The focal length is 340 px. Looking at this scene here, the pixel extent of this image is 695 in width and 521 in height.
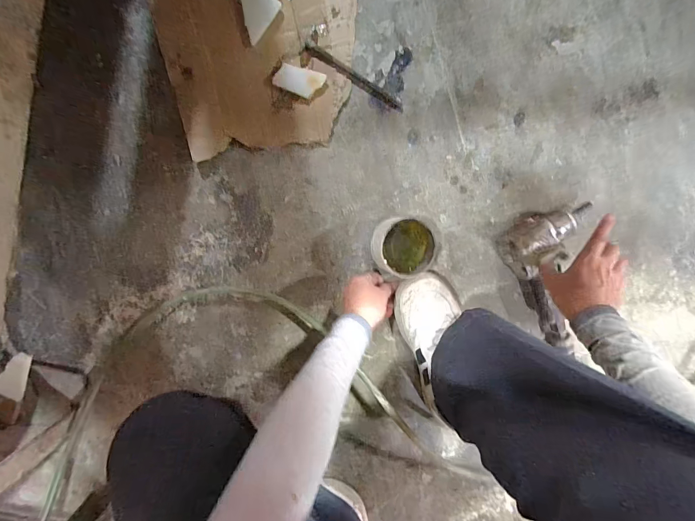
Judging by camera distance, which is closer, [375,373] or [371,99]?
[371,99]

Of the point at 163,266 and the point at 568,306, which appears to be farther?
the point at 163,266

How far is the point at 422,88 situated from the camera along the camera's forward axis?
488 millimetres

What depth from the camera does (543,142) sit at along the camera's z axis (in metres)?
0.508

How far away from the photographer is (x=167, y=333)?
0.526 metres

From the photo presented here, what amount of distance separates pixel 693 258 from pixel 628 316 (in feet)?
0.433

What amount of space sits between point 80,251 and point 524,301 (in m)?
0.681

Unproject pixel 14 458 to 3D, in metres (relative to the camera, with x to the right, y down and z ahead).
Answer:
(-0.412, 0.245, 0.425)

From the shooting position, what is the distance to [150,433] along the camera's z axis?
0.374 m

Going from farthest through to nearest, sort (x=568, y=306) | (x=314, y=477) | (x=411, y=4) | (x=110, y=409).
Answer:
(x=110, y=409) → (x=411, y=4) → (x=568, y=306) → (x=314, y=477)

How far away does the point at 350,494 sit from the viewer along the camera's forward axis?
56.5 cm

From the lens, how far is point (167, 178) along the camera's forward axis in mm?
496

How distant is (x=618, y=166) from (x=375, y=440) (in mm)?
570

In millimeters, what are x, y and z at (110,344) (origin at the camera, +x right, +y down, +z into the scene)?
(-362, 128, 526)

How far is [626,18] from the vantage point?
48.4 centimetres

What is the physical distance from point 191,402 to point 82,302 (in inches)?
10.56

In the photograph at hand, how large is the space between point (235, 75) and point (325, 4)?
0.154 meters

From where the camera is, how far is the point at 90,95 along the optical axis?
1.510 feet

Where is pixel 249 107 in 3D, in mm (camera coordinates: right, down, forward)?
(-137, -214, 480)

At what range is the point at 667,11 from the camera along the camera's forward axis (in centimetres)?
48.5

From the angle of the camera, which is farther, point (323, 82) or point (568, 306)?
point (323, 82)

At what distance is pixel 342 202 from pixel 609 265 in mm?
349

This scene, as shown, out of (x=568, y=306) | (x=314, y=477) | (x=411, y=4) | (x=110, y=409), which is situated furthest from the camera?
(x=110, y=409)
